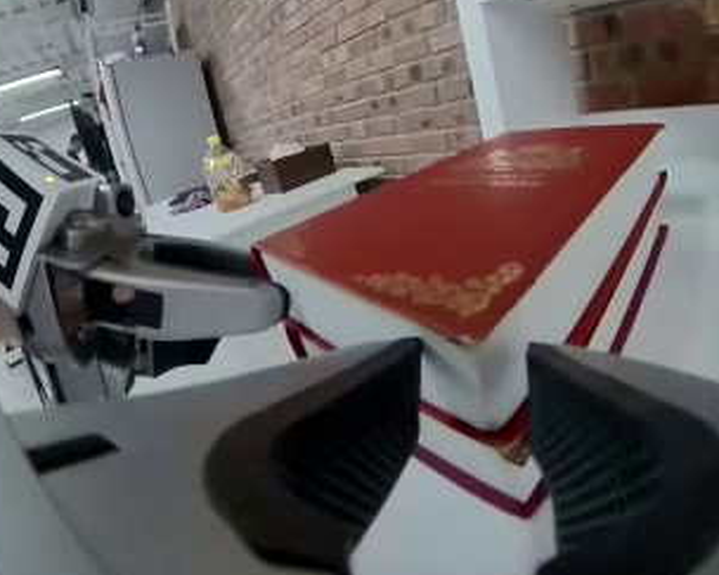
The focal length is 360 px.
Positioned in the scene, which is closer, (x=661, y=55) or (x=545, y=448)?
(x=545, y=448)

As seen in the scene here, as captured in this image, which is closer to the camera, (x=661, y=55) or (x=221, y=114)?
(x=661, y=55)

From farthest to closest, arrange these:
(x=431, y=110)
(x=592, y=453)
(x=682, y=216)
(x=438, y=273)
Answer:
(x=431, y=110)
(x=682, y=216)
(x=438, y=273)
(x=592, y=453)

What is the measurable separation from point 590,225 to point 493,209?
0.154ft

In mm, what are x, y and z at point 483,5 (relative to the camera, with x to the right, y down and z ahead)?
(107, -272, 261)

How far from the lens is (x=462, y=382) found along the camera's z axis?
4.22 inches

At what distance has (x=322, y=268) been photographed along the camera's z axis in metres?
0.161

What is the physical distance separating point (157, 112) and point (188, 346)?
2.042m

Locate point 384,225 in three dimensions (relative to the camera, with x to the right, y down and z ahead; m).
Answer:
(0.012, -0.032, 0.190)

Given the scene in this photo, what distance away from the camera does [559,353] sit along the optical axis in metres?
0.095

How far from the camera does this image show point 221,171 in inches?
36.42

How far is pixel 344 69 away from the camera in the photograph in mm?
940

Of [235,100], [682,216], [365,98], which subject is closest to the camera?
[682,216]

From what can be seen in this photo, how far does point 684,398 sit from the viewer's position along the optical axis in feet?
0.189

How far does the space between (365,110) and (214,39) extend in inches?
53.44

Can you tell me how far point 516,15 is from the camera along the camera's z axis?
289mm

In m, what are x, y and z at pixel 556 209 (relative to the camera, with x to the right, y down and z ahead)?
(0.085, -0.031, 0.137)

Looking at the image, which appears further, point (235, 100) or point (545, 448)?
point (235, 100)

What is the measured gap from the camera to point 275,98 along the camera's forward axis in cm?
137.0

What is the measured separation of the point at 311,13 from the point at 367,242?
111.7 cm

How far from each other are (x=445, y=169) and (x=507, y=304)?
177mm

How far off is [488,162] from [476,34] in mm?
170

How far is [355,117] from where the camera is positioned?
3.301 ft
